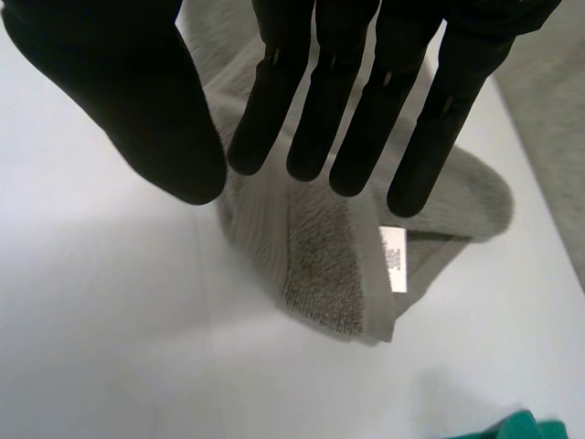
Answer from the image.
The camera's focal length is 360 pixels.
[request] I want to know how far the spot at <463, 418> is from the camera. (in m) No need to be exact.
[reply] Approximately 0.29 meters
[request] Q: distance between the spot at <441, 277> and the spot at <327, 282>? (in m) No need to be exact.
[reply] Approximately 0.13 meters
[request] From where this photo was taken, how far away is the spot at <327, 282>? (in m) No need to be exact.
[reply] Approximately 0.27 meters
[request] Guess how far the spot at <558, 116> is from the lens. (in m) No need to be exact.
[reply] Approximately 0.52 meters
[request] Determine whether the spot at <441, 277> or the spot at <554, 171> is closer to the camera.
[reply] The spot at <441, 277>
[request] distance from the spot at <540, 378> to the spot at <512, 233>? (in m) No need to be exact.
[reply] Approximately 0.17 meters
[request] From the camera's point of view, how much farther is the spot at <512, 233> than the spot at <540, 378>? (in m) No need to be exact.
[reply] Approximately 0.09 meters
